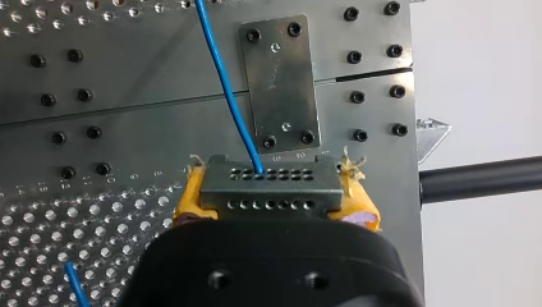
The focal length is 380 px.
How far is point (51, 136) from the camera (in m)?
0.317
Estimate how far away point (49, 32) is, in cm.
29.7
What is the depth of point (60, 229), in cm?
33.8
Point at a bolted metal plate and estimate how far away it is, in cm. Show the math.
Location: (278, 50)
Edges: (272, 19), (292, 150)
Size in the image = √((292 − 272)² + (150 − 19)²) = 133 px
Actual size ≈ 9.9 cm
Depth = focal length × actual size / size in the image = 380 × 9.9 / 133 = 28.3 cm
